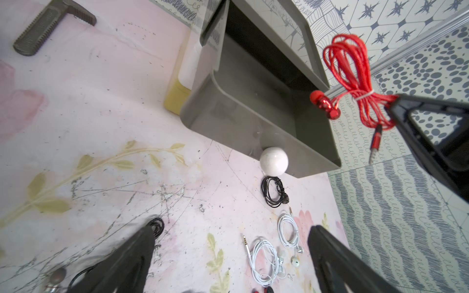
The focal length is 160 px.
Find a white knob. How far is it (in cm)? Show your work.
Location: (274, 159)
Edges: (273, 147), (273, 176)
Size in the image = 176 − 147 = 29 px
Real size ≈ 2.8 cm
Distance from the camera = focal length × real size / size in the image = 160 × 2.8 / 29 = 15.4 cm
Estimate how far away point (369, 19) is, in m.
0.511
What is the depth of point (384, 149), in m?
0.604
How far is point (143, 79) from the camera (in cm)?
30.7
